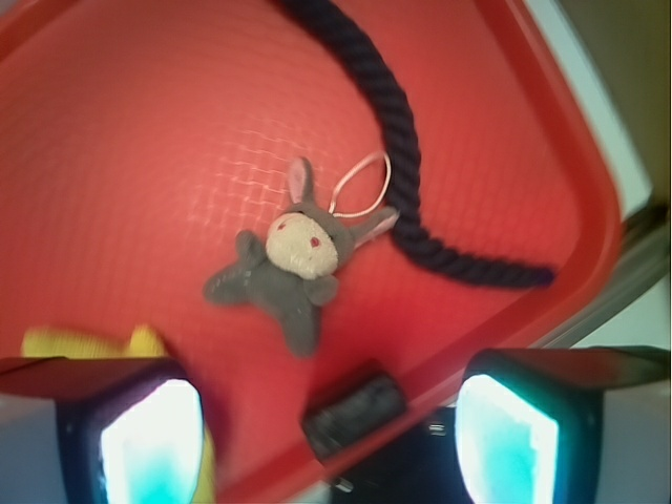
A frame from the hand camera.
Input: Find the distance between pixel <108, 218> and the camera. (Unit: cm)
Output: 17.3 cm
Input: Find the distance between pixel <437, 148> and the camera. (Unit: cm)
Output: 18.6 cm
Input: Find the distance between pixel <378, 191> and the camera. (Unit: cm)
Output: 18.4 cm
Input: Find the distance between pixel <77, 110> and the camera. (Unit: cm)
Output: 16.8 cm
